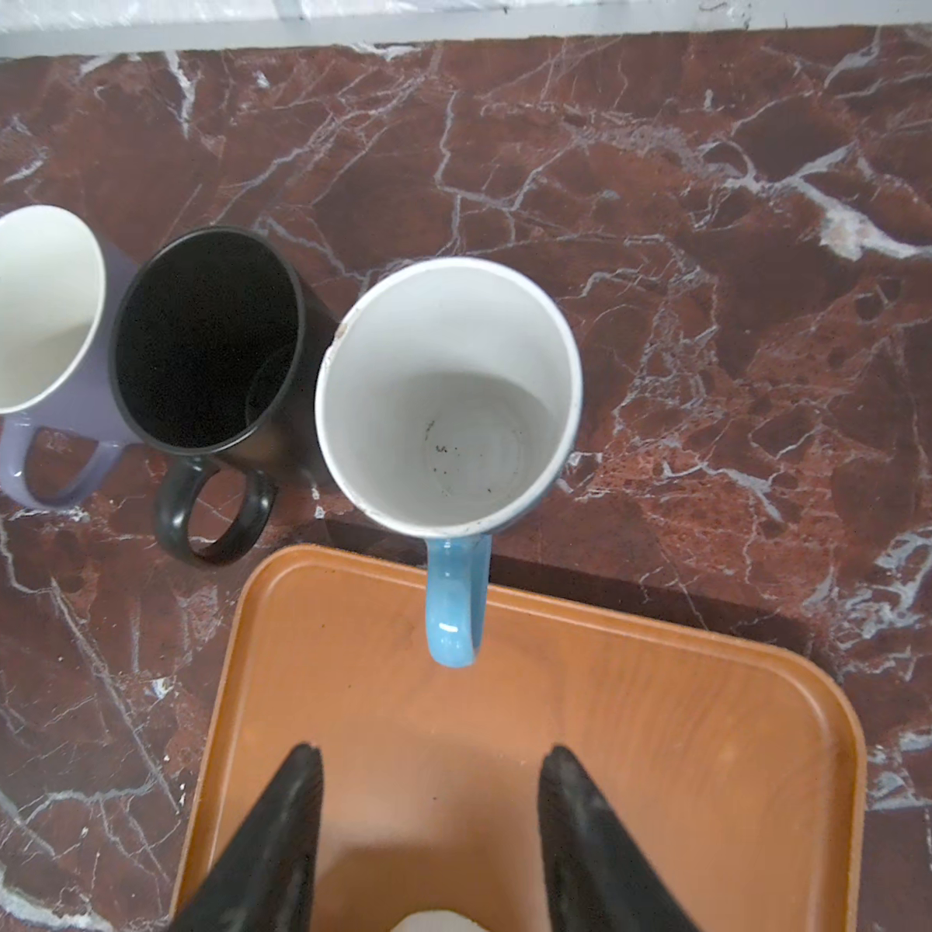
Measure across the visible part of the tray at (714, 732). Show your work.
Real span ≈ 27.3 cm
Opposite edges: (213, 720), (860, 838)
Span in pixels = √((860 − 213)² + (838 − 720)²) = 658 px
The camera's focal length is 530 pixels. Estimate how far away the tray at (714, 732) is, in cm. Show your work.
Depth = focal length × real span / span in pixels = 530 × 27.3 / 658 = 22.0 cm
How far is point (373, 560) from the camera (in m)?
0.25
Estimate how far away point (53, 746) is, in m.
0.28
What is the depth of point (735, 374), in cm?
24.1
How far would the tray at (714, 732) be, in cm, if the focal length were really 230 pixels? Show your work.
Depth = focal length × real span / span in pixels = 230 × 27.3 / 658 = 9.5 cm
